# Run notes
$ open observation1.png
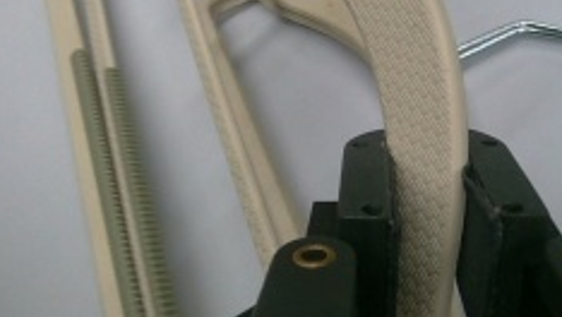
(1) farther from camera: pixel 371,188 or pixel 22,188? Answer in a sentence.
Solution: Of pixel 371,188 and pixel 22,188, the one sitting further away is pixel 22,188.
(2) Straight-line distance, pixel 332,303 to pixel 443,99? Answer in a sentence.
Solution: The direct distance between pixel 332,303 and pixel 443,99 works out to 4.1 cm.
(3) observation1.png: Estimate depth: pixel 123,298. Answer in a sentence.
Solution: The camera sees pixel 123,298 at a depth of 17.4 cm.
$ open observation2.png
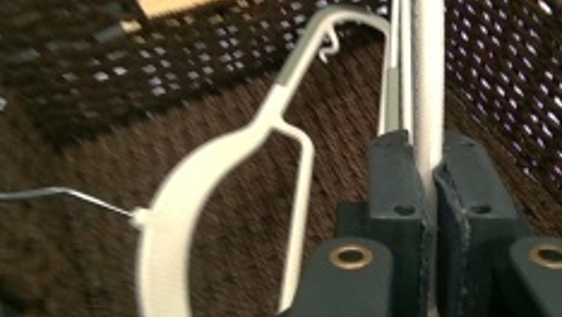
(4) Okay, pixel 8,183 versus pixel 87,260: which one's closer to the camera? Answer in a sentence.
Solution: Of pixel 87,260 and pixel 8,183, the one nearer the lens is pixel 8,183.
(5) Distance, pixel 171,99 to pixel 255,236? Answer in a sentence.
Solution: The distance of pixel 171,99 from pixel 255,236 is about 11.8 cm.
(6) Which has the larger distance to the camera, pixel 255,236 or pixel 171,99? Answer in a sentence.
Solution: Comparing pixel 171,99 and pixel 255,236, the more distant object is pixel 171,99.
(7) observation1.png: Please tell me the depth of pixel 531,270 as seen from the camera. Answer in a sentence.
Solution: Looking through the camera, pixel 531,270 is about 7.0 cm away.
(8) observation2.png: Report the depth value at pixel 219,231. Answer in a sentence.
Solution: Seen from the camera, pixel 219,231 lies at a depth of 30.7 cm.
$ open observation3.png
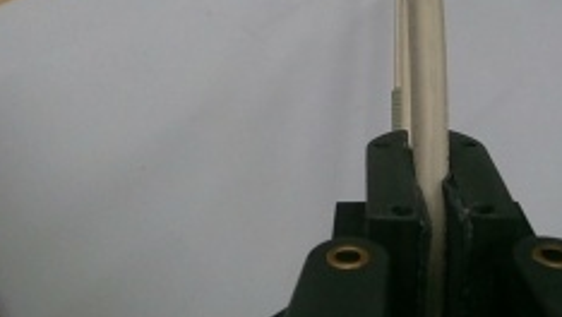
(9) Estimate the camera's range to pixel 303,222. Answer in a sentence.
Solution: From where the picture was taken, pixel 303,222 is about 24.5 cm away.
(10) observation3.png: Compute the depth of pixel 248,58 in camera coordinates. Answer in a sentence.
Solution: The depth of pixel 248,58 is 30.9 cm.
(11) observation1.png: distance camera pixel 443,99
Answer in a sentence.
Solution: The image puts pixel 443,99 at a depth of 8.4 cm.
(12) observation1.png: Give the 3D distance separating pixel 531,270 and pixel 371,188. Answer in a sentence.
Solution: Going straight from pixel 531,270 to pixel 371,188 covers 2.7 cm.
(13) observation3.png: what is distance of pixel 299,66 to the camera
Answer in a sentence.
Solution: From the lens, pixel 299,66 is about 30.1 cm away.
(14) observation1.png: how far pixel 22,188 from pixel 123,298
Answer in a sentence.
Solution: The distance of pixel 22,188 from pixel 123,298 is about 7.1 cm.
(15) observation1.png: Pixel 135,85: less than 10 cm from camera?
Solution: No.
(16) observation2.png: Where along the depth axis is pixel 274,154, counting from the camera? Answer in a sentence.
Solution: The z-distance from the camera to pixel 274,154 is 33.3 cm.
